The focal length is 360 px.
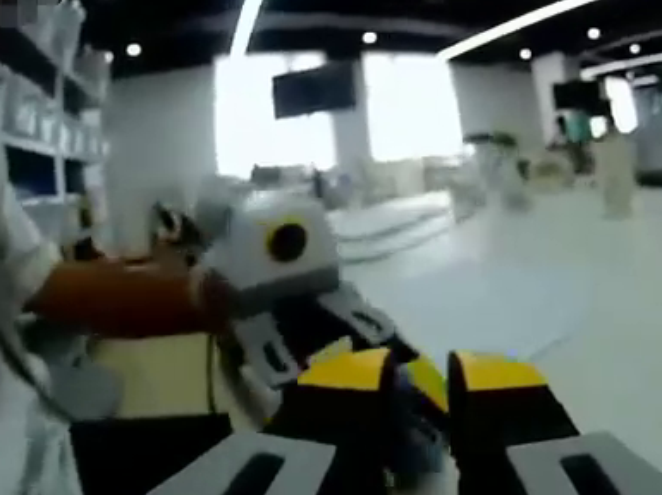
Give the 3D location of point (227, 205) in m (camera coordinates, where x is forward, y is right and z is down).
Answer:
(0.209, -0.061, -0.023)

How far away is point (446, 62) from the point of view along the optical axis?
16.213 feet

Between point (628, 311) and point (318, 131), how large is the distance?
455.8cm

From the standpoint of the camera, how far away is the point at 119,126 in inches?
148.33

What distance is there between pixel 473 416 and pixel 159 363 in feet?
7.05

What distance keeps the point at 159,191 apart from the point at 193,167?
51.7cm

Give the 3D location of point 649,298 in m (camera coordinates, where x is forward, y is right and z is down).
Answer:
(0.220, 0.258, 0.057)

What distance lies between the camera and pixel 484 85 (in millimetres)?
4960

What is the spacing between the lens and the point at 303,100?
2.35 meters

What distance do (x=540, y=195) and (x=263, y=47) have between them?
4.36m

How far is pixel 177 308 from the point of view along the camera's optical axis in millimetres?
311

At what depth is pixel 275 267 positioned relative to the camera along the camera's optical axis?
0.692 feet

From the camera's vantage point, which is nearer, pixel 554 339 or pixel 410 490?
pixel 410 490

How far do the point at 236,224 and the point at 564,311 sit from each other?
10.09 inches

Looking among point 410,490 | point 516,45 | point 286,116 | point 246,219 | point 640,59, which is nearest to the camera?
point 410,490

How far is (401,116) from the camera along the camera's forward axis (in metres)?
4.78

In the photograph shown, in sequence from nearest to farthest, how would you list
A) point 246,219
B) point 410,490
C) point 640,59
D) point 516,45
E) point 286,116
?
point 410,490
point 246,219
point 286,116
point 640,59
point 516,45

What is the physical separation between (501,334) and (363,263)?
28.9 cm

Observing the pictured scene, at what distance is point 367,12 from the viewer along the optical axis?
3.90 meters

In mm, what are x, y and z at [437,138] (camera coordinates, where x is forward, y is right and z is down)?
(4996, 1536, -1589)

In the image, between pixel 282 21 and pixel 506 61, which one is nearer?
pixel 282 21

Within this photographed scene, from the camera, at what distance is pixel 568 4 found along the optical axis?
2.98m

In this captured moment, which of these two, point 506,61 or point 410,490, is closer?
point 410,490
